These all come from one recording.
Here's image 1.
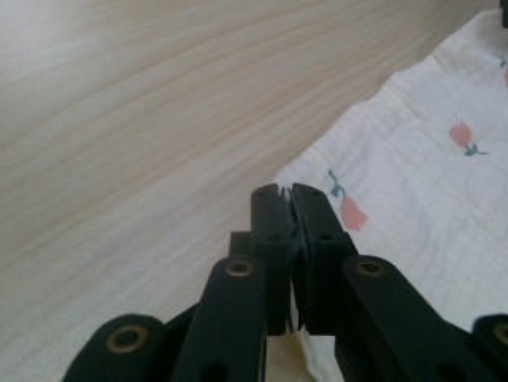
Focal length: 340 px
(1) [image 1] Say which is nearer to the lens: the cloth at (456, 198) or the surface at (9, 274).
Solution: The surface at (9, 274).
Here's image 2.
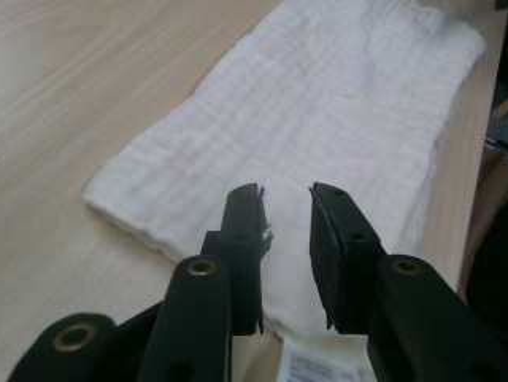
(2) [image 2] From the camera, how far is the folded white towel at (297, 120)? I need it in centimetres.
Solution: About 19.6 cm.
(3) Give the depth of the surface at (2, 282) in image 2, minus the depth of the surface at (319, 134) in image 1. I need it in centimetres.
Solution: -4.3 cm.
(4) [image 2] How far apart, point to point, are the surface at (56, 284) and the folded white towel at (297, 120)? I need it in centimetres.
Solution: About 14.2 cm.
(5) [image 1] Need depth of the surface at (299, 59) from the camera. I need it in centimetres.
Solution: About 19.1 cm.
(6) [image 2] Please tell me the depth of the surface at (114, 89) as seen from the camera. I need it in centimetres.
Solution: About 17.9 cm.
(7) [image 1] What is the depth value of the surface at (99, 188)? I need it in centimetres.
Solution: About 12.0 cm.
